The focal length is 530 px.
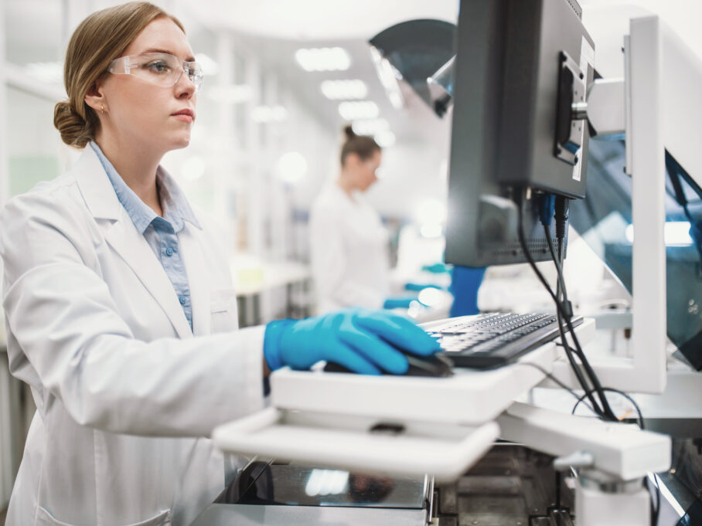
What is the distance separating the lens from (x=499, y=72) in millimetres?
606

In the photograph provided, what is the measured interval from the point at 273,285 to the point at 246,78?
3006mm

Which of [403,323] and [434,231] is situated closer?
[403,323]

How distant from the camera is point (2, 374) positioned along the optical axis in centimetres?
258

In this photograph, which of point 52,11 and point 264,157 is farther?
point 264,157

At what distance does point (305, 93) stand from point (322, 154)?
241 centimetres

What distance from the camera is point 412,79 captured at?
186cm

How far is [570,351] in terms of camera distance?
69 centimetres

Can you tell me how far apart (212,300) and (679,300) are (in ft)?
3.17

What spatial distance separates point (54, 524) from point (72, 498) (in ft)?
0.15

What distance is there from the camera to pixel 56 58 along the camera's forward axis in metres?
3.16

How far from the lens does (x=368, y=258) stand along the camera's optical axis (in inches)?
130

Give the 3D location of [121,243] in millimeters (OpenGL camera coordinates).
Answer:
(-408, 34, -957)

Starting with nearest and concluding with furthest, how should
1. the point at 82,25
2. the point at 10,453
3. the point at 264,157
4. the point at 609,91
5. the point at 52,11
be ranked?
the point at 609,91, the point at 82,25, the point at 10,453, the point at 52,11, the point at 264,157

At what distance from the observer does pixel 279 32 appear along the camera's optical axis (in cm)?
570

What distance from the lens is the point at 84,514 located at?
91 centimetres

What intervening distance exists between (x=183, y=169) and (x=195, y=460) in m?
4.38

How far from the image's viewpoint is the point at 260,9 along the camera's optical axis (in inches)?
201

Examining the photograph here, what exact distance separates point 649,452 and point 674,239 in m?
0.73

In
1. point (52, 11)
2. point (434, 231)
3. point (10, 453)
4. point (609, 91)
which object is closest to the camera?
point (609, 91)

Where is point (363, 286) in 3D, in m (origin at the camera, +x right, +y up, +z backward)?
(0.08, -0.14, -3.26)

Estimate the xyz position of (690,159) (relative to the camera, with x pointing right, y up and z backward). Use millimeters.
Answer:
(537, 164, -838)
